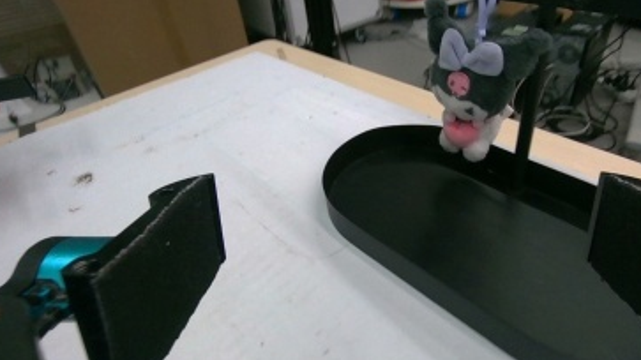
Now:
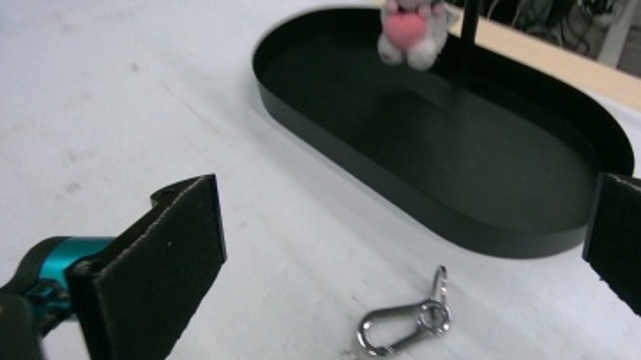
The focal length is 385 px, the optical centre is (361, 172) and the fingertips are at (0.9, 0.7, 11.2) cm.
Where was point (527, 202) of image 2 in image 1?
[604, 324]
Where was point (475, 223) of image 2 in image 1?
[562, 356]
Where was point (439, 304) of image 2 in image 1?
out of view
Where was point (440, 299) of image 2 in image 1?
out of view
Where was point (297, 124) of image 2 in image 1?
[365, 242]
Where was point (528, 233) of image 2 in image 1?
out of view
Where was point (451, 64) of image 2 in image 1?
[505, 177]
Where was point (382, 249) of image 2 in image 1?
out of view
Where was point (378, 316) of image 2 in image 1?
out of view
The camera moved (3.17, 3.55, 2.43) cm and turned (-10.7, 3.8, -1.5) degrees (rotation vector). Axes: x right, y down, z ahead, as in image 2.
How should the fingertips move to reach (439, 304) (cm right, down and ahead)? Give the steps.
Same point in image 1: out of view, so can't triangulate
Estimated depth ≈ 20.1 cm
Right of the camera = (x - centre x) * depth / focal length = (439 - 361) * 20.1 / 385 = 4.1 cm
Down from the camera = (y - centre y) * depth / focal length = (304 - 172) * 20.1 / 385 = 6.9 cm
From the fingertips = (right, down, depth) - fingertips = (4.1, 6.9, 20.1) - (0.9, 0.7, 11.2) = (3.2, 6.2, 8.9) cm
Would the fingertips close on that exact spot? no
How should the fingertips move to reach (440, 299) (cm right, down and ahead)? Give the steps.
Same point in image 1: out of view, so can't triangulate
Estimated depth ≈ 20.3 cm
Right of the camera = (x - centre x) * depth / focal length = (440 - 361) * 20.3 / 385 = 4.2 cm
Down from the camera = (y - centre y) * depth / focal length = (299 - 172) * 20.3 / 385 = 6.7 cm
From the fingertips = (right, down, depth) - fingertips = (4.2, 6.7, 20.3) - (0.9, 0.7, 11.2) = (3.3, 6.0, 9.1) cm
Would the fingertips close on that exact spot? no
